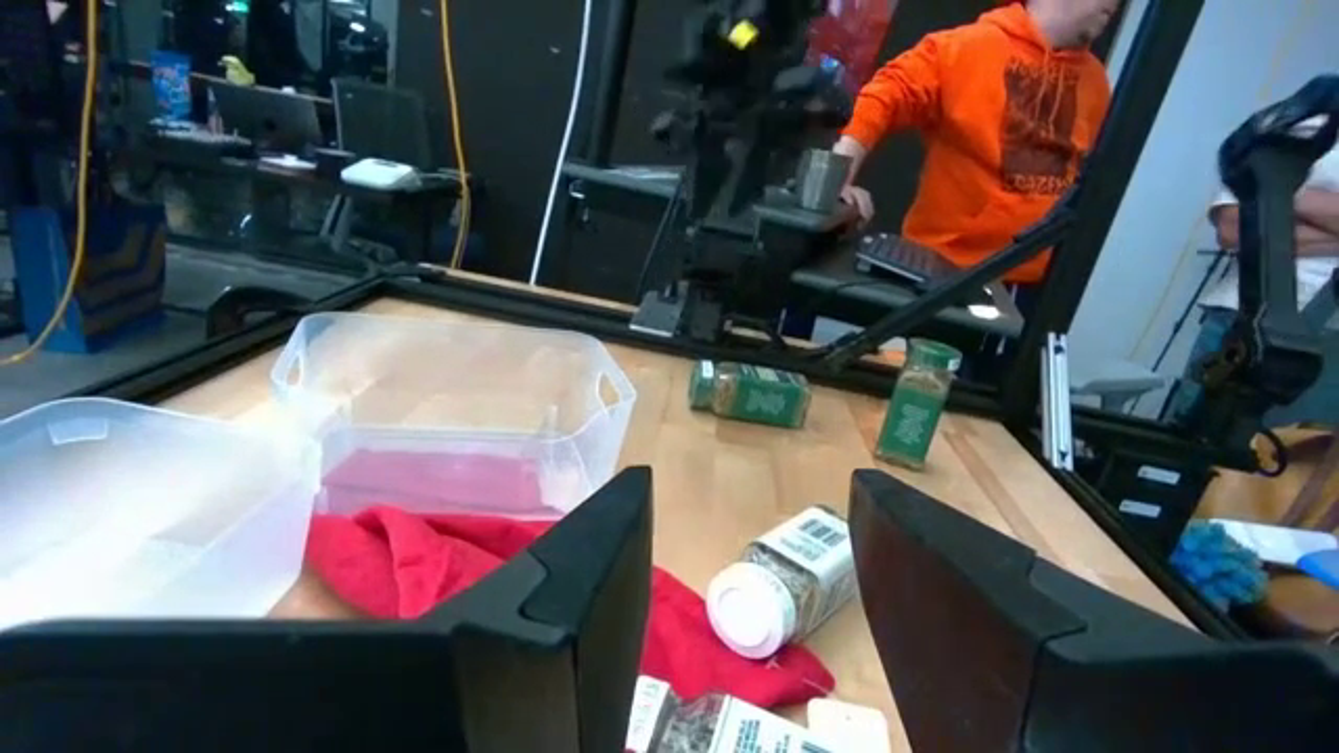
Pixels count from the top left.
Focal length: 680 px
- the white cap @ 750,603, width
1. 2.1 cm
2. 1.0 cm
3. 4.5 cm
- 3. 4.5 cm
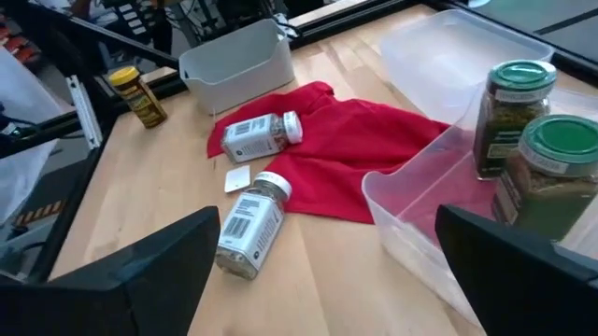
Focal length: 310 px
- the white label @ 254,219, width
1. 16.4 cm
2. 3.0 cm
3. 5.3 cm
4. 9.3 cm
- 3. 5.3 cm
